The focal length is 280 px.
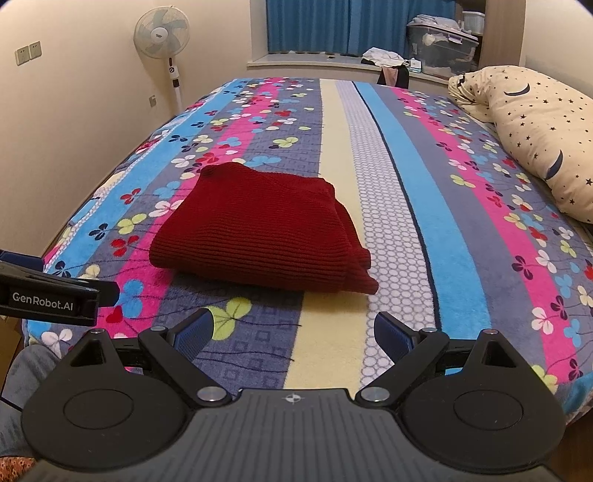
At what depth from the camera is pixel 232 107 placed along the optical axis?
1042mm

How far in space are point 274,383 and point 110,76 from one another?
6.513 feet

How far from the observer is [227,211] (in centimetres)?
40.3

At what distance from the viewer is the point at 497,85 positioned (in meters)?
0.85

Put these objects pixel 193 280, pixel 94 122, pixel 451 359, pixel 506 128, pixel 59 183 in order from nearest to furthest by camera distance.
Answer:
1. pixel 451 359
2. pixel 193 280
3. pixel 506 128
4. pixel 59 183
5. pixel 94 122

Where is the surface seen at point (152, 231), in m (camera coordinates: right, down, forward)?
(-0.277, -0.032, 0.491)

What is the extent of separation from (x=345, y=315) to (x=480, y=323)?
222 millimetres

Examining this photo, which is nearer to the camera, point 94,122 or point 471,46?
point 94,122

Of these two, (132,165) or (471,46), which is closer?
(132,165)

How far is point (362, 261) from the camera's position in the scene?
1.177ft

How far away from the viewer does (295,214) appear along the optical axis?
395 mm

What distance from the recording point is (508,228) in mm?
517

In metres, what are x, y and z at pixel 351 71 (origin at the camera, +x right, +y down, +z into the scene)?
(0.434, -1.351, 1.792)

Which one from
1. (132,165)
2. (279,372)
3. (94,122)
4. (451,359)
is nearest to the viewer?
(451,359)

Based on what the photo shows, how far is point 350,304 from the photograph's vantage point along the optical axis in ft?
1.25

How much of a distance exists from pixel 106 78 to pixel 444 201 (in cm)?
195.7

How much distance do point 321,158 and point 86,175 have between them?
1.46 metres

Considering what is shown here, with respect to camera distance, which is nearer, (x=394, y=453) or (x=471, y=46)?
(x=394, y=453)

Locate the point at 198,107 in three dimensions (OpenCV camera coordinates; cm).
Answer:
(-41.7, -61.1, 105.1)

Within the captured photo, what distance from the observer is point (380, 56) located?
5.750 feet

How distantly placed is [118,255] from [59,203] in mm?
1175

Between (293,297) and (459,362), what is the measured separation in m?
0.32

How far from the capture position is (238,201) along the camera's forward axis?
0.42 m
